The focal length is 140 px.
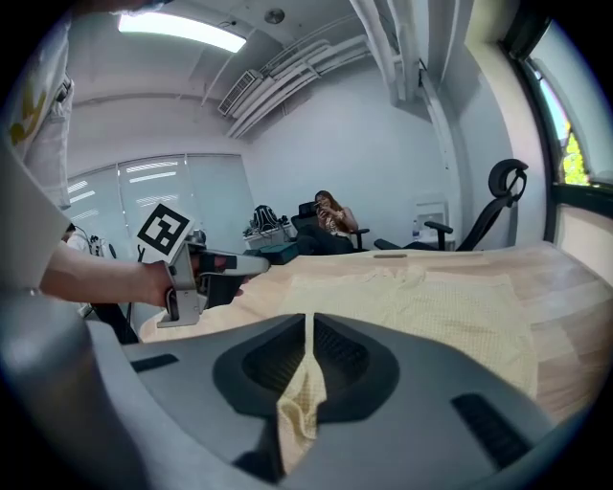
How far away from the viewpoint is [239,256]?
0.19 m

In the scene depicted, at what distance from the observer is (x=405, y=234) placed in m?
1.54

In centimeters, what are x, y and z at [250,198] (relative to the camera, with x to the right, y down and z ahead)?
(-109.0, -87.3, 267.9)

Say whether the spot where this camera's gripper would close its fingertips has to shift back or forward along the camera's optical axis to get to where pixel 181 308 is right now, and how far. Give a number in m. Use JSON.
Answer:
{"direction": "forward", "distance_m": 0.033}

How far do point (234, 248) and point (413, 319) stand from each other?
260.8 centimetres

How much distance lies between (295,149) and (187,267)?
7.917 ft

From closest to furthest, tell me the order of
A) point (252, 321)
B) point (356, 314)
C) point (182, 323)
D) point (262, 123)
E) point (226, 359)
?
point (226, 359), point (182, 323), point (356, 314), point (252, 321), point (262, 123)

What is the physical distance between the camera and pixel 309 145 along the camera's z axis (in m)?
1.90

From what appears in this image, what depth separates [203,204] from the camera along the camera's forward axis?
2.00m

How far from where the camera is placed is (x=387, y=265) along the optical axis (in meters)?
0.41

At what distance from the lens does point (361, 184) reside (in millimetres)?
1677

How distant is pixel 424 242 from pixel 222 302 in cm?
157.3

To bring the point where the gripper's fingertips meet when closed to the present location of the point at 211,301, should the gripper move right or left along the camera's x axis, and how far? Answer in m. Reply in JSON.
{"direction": "left", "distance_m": 0.142}

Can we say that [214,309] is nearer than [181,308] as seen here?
No

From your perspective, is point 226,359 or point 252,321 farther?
point 252,321

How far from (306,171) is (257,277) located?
191.4 centimetres

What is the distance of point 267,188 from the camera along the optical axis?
8.359ft

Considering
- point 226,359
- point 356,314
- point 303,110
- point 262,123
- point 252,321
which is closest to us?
point 226,359

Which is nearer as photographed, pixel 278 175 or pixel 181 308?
pixel 181 308

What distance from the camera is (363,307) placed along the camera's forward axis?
27.9cm

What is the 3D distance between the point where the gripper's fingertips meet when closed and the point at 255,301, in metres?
0.35

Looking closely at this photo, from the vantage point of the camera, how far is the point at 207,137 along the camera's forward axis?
193.0cm

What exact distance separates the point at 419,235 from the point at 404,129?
4.026 ft

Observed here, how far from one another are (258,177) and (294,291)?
2.76 meters

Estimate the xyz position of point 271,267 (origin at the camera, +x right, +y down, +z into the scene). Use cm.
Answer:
(-16.0, 11.6, 66.0)

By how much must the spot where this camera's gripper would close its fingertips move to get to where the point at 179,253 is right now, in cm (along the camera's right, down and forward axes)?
(-13.9, -4.1, 2.9)

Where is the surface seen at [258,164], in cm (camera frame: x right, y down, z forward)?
(-92.2, -152.6, 252.1)
